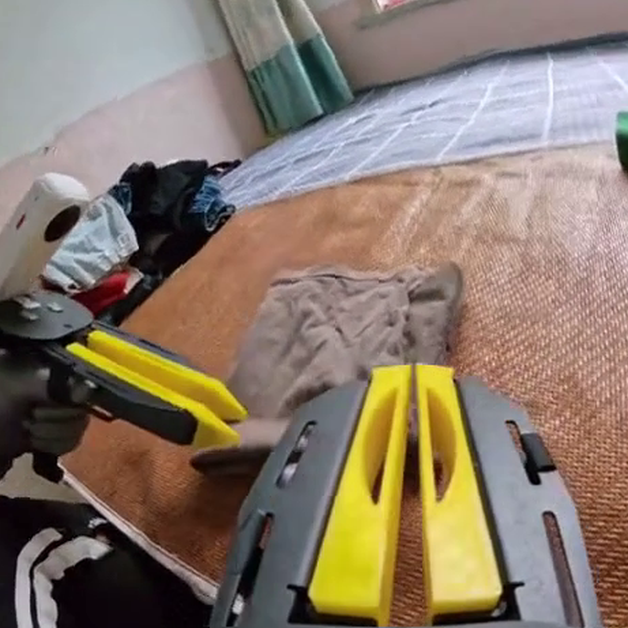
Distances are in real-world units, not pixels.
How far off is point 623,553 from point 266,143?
2.804 meters

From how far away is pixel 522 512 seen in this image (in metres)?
0.059

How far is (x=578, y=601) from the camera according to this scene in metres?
0.041

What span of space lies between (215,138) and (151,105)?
47.0cm

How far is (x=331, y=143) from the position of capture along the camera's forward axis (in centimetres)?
143.1

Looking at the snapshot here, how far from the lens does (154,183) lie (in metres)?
1.003

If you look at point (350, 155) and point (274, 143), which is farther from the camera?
point (274, 143)

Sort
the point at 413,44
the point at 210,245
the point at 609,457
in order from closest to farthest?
the point at 609,457, the point at 210,245, the point at 413,44

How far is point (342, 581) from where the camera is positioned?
0.190 ft

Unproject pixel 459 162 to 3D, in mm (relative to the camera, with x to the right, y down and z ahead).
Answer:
(284, -325, 733)

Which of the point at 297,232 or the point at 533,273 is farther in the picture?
the point at 297,232

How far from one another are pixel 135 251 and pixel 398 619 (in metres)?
0.924

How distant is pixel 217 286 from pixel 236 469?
18.86 inches

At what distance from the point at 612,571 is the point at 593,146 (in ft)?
2.335

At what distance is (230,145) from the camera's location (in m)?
2.450

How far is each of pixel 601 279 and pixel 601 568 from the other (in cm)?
28.8

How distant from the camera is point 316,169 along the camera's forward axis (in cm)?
115.9

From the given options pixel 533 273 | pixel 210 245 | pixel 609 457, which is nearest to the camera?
pixel 609 457

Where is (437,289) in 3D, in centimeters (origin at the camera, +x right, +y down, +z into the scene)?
(13.0, -2.9, 39.4)

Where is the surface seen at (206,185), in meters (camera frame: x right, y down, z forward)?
(-0.315, -0.363, 1.079)

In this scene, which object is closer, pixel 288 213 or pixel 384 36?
pixel 288 213

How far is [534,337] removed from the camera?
30.9 centimetres

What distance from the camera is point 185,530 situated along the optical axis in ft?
1.117
